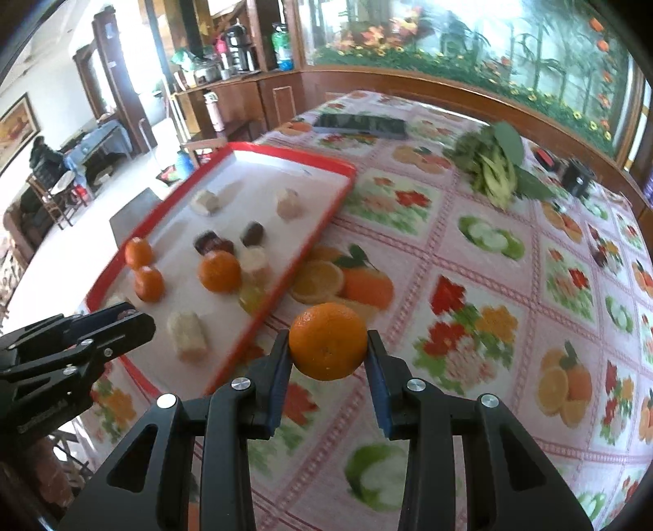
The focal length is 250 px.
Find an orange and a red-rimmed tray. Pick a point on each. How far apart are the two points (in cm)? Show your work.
Orange: at (327, 342), depth ≈ 9.8 cm
Red-rimmed tray: at (245, 172), depth ≈ 31.6 cm
Gap across the image ≈ 19.8 cm
Depth gap = 31.6 - 9.8 = 21.8 cm
Total distance = sqrt(gap across the image^2 + depth gap^2) = sqrt(19.8^2 + 21.8^2) = 29.4 cm
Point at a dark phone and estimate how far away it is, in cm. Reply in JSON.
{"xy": [379, 126], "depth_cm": 37.3}
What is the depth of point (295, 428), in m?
0.148
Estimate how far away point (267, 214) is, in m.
0.263
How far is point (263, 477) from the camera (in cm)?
12.5
